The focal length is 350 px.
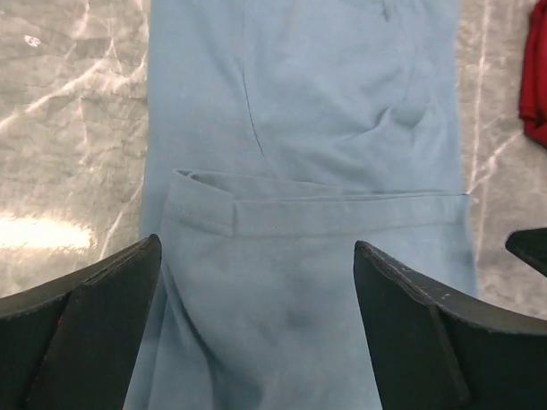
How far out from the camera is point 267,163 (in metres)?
0.249

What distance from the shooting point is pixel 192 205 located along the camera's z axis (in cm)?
21.9

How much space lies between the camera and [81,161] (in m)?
0.196

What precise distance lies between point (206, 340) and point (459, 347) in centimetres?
16.1

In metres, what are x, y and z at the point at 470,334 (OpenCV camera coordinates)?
(0.035, 0.023, 0.062)

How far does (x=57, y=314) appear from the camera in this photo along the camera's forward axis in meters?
0.078

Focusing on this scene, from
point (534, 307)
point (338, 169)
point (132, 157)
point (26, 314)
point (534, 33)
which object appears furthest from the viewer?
point (534, 33)

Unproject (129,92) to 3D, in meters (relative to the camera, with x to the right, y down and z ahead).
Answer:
(-0.089, -0.070, 0.215)

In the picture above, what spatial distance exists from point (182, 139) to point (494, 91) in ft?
1.191

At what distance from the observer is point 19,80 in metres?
0.190

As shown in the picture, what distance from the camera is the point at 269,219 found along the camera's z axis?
24.2 cm

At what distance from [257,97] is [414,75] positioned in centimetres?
17.5

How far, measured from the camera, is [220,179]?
0.231 metres

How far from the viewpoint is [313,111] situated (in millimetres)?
276

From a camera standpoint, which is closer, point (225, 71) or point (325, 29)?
point (225, 71)

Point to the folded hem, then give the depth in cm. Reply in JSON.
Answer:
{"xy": [315, 212], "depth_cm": 25.9}

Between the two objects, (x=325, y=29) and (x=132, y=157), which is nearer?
(x=132, y=157)

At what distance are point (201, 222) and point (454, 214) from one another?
238 millimetres
